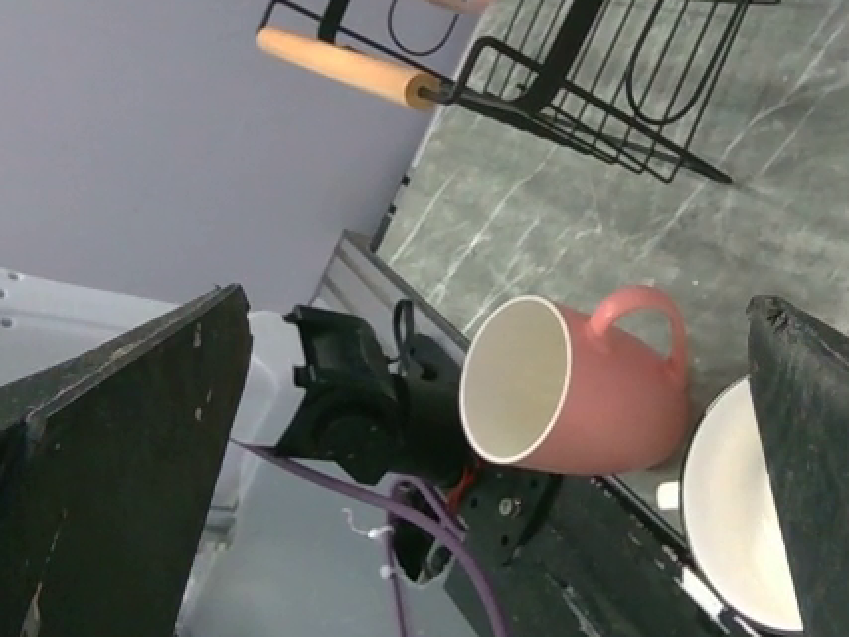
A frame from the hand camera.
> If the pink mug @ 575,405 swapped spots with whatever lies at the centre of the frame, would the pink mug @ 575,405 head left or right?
left
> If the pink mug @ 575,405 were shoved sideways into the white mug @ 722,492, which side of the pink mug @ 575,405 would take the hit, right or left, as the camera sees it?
right
